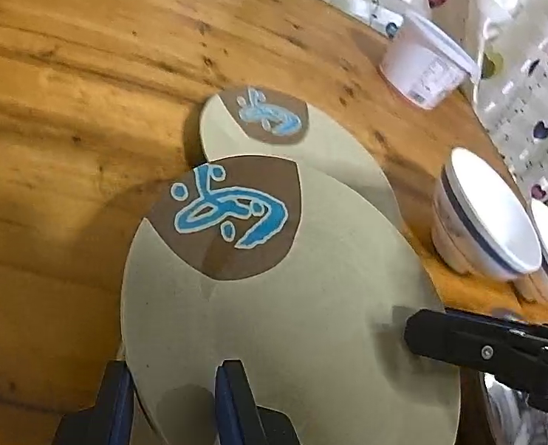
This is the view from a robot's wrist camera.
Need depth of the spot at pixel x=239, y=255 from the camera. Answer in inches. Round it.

6

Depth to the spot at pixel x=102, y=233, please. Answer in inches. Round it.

8

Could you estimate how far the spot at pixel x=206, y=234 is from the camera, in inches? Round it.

6

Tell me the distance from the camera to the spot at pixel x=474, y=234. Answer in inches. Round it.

12

